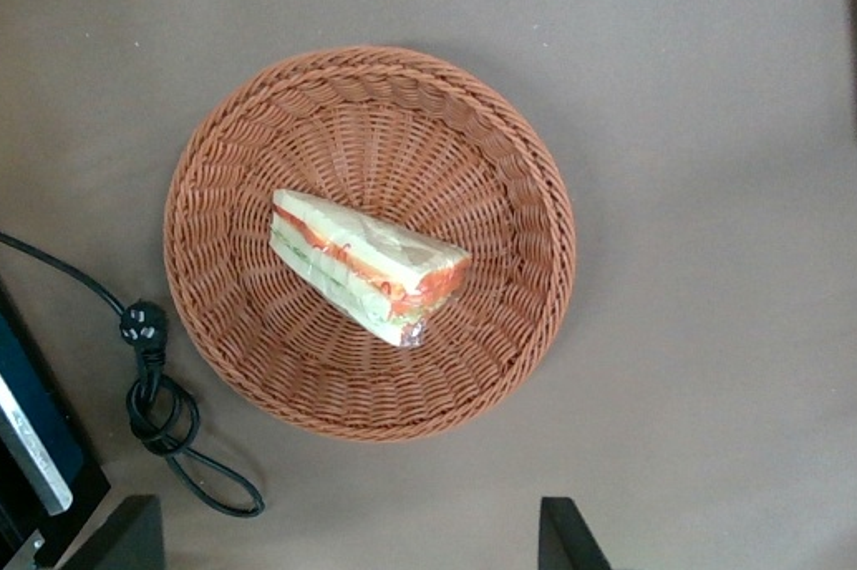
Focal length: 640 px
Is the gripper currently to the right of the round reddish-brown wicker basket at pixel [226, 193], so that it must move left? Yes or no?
Yes.

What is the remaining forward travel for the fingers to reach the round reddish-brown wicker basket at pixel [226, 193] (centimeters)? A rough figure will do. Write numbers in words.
Thirty-three centimetres.

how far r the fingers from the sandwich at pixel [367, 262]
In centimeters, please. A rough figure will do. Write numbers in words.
Twenty-five centimetres.

